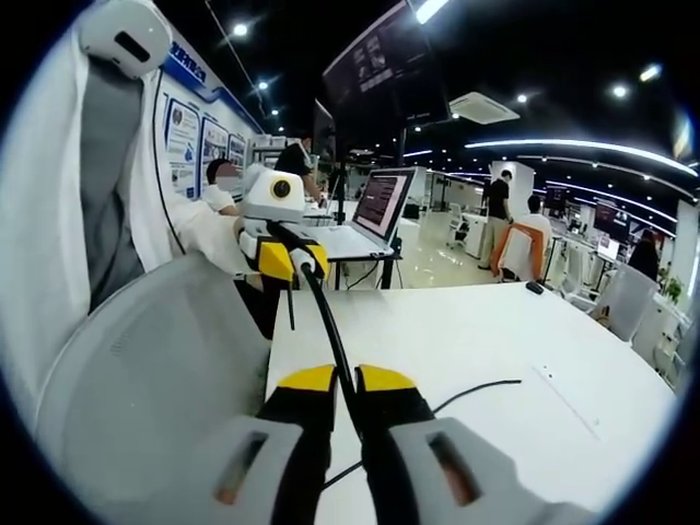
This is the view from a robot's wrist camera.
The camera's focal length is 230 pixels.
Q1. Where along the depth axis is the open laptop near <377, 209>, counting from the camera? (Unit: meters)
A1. 0.736 m

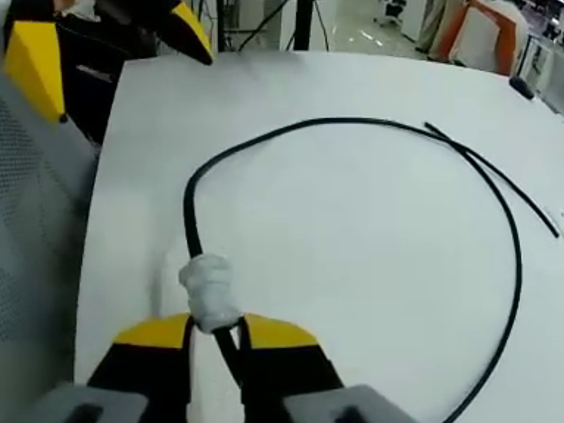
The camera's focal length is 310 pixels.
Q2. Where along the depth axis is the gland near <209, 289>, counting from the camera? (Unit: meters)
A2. 0.123 m

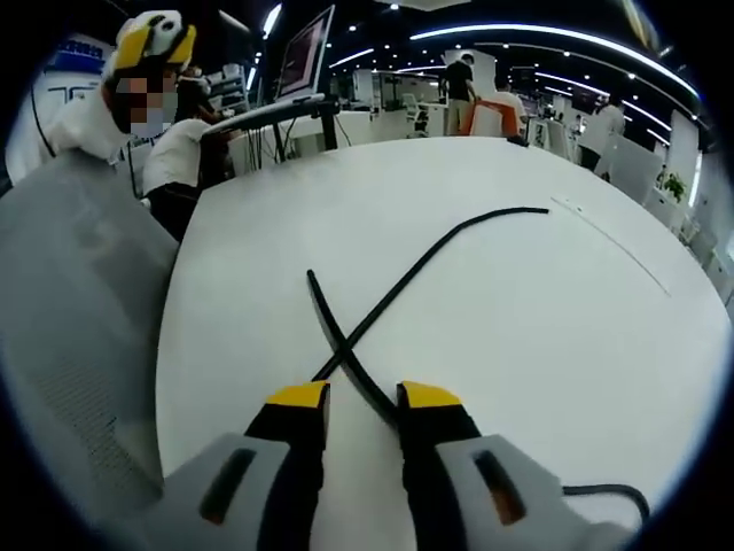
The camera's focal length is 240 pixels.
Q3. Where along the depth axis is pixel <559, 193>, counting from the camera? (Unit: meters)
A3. 0.346 m

